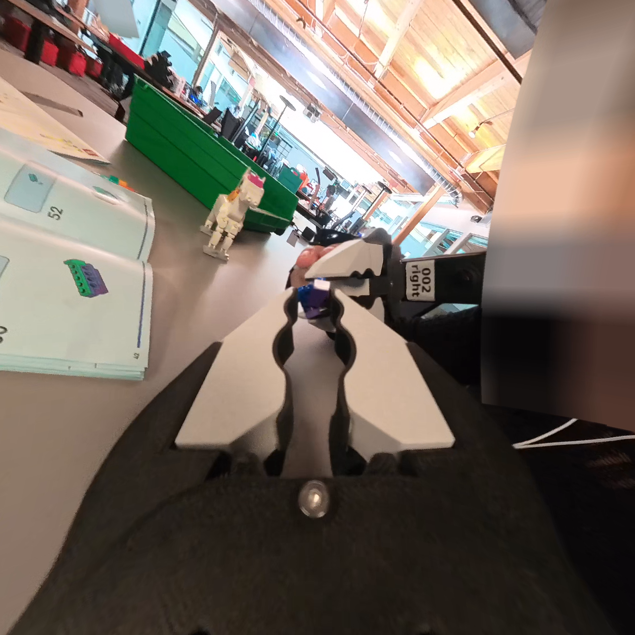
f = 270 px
> I want to know how far the spot at pixel [14, 226] is from the camera.
(1) 82 millimetres
(2) 161 millimetres
2
> Measured from the camera, is the spot at pixel [455, 328] farther than the spot at pixel [427, 124]?
(1) Yes
(2) No
2
> How far back from the lens is the spot at pixel [85, 448]?
(1) 113 millimetres
(2) 17 millimetres
(3) 60 millimetres
(4) 32 millimetres
1
